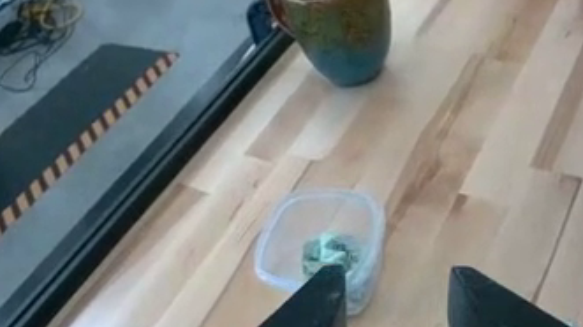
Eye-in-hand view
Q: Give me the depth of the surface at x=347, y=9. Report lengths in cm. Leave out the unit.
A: 52.7
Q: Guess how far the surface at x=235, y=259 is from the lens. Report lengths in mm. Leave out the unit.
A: 480
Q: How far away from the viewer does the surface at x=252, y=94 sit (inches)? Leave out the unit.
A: 25.0
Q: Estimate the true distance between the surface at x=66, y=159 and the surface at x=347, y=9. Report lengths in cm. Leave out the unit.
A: 191.8
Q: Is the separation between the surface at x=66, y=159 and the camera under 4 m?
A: yep
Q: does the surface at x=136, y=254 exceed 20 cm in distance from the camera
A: yep
